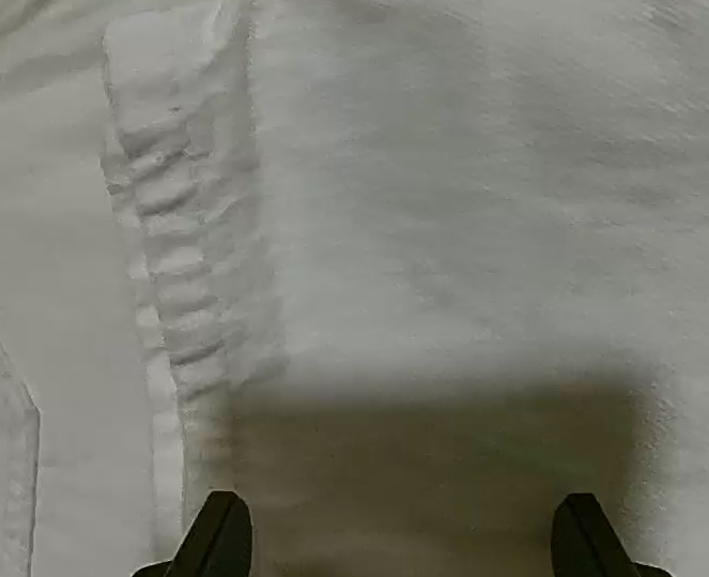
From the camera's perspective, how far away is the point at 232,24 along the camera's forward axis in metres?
0.145

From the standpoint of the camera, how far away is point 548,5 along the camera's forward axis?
0.120 metres

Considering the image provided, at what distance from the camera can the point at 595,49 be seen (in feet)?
0.384

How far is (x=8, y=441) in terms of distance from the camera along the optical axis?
219 mm

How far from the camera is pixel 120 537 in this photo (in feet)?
0.643
